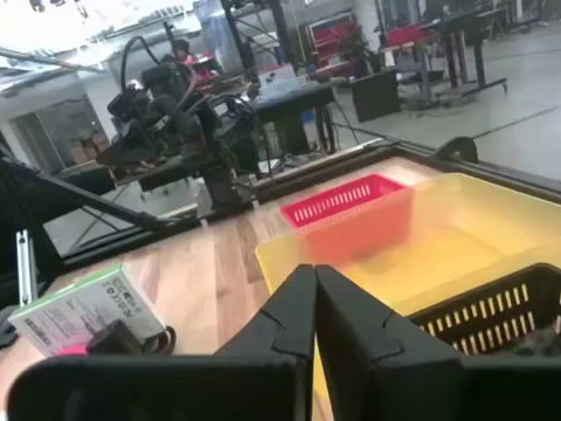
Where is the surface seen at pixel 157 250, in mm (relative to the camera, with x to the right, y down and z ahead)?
(-229, 75, 703)

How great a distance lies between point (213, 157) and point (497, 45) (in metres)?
3.642

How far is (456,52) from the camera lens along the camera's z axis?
10.814 ft

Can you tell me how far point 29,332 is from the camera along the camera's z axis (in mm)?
355

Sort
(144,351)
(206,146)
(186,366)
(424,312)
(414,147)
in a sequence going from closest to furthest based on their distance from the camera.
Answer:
(186,366) → (424,312) → (144,351) → (206,146) → (414,147)

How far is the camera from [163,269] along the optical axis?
0.620 m

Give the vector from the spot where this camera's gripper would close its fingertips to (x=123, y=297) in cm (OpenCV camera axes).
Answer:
(-16.0, 6.4, 25.0)

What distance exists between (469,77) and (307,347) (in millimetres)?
3837

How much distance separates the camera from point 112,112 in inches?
23.39

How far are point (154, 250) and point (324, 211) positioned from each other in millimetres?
341

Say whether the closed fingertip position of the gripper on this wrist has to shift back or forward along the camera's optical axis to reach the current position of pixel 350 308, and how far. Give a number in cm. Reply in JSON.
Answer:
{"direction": "back", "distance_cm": 3.2}

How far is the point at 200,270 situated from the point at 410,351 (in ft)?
1.763

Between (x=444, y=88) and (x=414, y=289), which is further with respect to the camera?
(x=444, y=88)

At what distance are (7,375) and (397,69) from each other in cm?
366.4

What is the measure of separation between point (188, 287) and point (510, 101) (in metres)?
3.211

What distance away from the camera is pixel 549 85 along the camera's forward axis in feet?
9.244

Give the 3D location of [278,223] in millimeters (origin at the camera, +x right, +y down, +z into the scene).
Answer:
(-3, 23, 644)

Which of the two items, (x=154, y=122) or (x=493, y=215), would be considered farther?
(x=154, y=122)

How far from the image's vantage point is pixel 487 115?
285.5cm

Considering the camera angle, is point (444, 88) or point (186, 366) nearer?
point (186, 366)

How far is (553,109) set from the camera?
272.5 cm

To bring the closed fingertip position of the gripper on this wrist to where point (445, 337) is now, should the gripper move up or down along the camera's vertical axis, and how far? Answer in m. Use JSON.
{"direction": "down", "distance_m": 0.073}

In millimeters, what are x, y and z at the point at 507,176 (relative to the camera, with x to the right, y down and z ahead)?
(308, -47, 514)

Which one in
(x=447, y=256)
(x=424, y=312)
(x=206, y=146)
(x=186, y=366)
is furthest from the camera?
(x=206, y=146)

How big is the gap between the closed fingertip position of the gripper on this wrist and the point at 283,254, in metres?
0.330

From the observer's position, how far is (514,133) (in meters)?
2.644

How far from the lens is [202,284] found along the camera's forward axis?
1.731 ft
